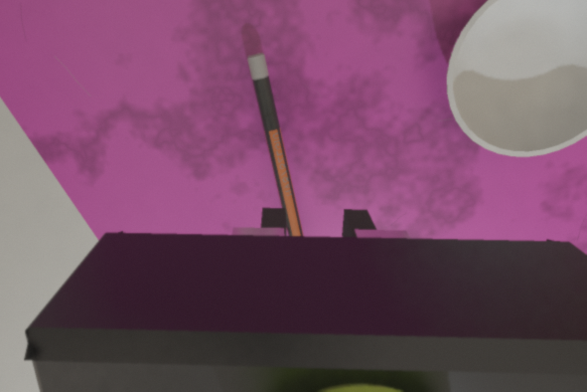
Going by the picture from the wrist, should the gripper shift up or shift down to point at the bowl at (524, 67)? Move the hand up.
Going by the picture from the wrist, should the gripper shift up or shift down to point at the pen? Move the hand up.
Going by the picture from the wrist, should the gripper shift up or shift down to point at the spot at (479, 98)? Move the hand up.
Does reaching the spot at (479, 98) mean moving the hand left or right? Right, I think.
